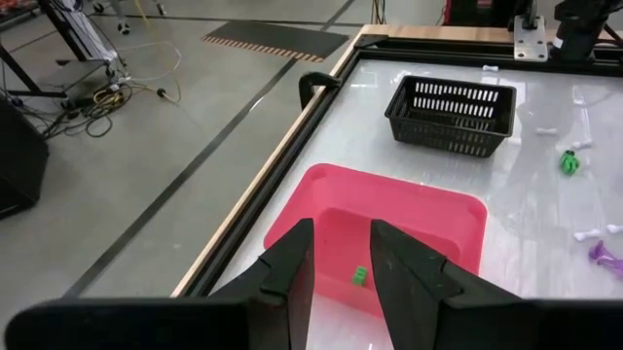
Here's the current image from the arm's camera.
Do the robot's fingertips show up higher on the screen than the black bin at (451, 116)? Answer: No.
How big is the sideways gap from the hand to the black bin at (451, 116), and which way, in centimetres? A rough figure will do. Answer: 20 centimetres to the right.
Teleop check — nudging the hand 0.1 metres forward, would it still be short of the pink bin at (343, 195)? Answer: Yes.
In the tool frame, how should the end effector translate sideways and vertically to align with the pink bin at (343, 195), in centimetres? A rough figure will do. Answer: 2 centimetres to the right, 9 centimetres down.
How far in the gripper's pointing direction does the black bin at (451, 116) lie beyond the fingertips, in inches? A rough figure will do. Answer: About 15 inches.
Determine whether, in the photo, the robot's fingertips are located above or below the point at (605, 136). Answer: Below.
